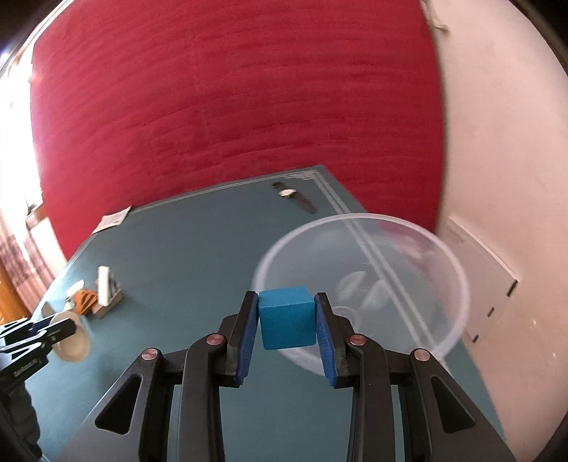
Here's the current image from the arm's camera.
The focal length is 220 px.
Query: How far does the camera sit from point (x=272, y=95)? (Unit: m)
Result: Maybe 0.501 meters.
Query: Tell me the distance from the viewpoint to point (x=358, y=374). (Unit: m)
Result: 0.063 meters, roughly.
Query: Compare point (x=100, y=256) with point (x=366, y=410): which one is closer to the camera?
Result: It's point (x=366, y=410).
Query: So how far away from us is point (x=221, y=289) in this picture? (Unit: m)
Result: Its depth is about 0.268 meters.
